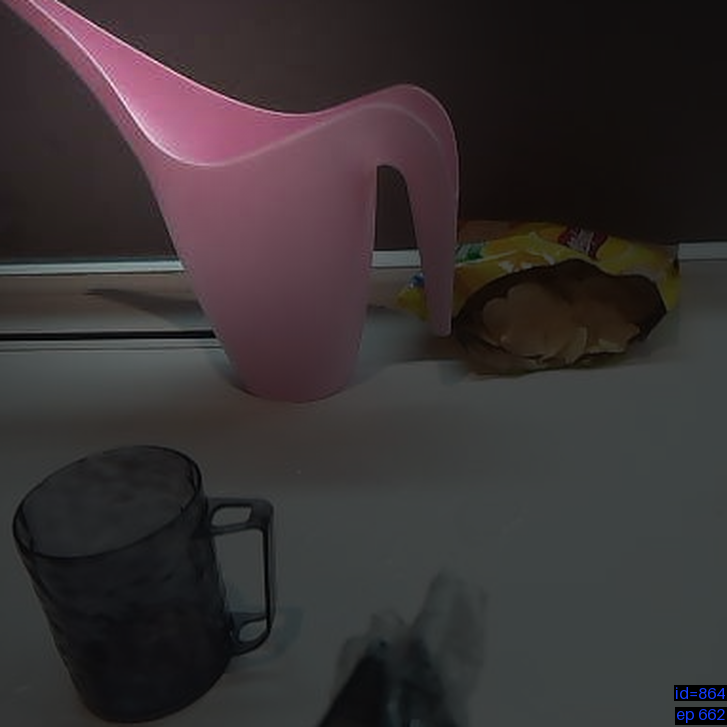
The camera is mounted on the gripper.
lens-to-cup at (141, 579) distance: 36 centimetres
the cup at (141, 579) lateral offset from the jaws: 13 centimetres to the left
